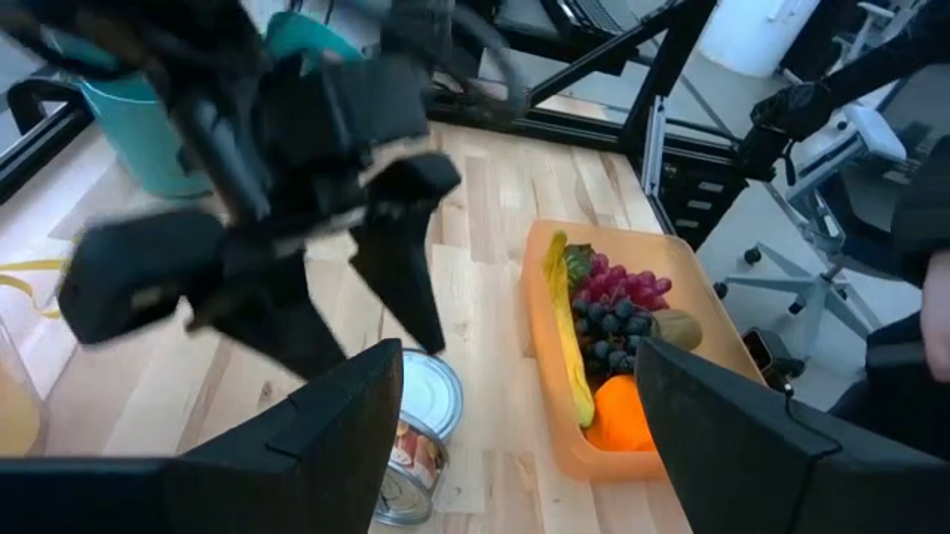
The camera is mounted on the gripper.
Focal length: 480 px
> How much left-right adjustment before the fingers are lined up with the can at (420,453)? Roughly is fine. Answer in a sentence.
The sideways correction needed to align the end effector with the can at (420,453) is 0.05 m left.
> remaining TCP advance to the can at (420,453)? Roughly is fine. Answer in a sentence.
The remaining forward travel before the fingers are even with the can at (420,453) is 0.14 m.
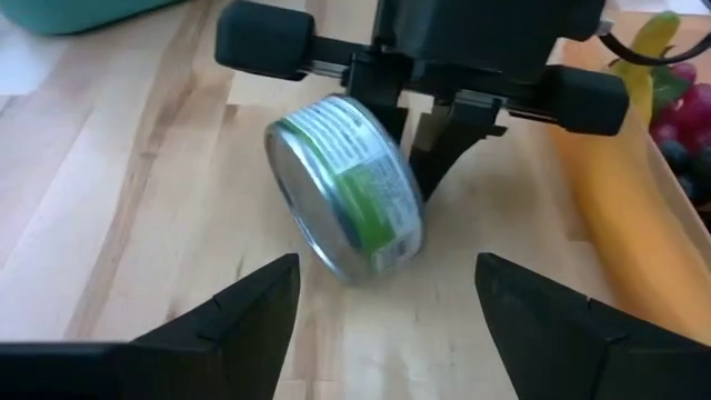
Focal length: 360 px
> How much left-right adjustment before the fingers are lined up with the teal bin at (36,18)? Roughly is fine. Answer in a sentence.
The sideways correction needed to align the end effector with the teal bin at (36,18) is 0.25 m left.
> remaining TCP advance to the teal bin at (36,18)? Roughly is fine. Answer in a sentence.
The remaining forward travel before the fingers are even with the teal bin at (36,18) is 0.19 m.
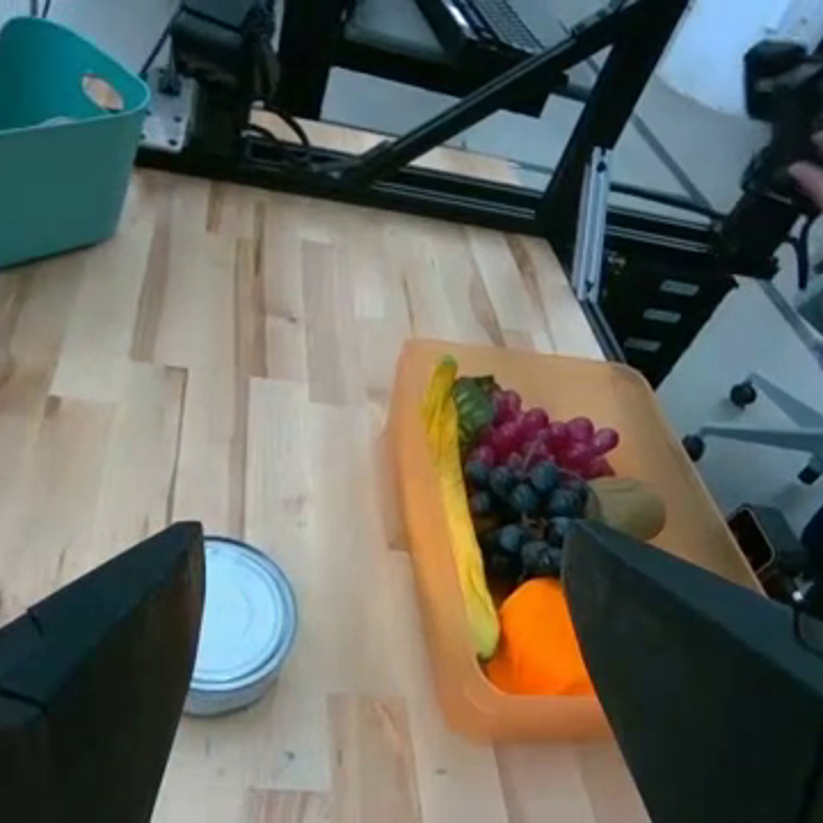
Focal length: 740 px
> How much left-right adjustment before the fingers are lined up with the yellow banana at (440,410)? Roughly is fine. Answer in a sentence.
The sideways correction needed to align the end effector with the yellow banana at (440,410) is 0.06 m right.
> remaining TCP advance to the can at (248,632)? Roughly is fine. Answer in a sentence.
The remaining forward travel before the fingers are even with the can at (248,632) is 0.21 m.
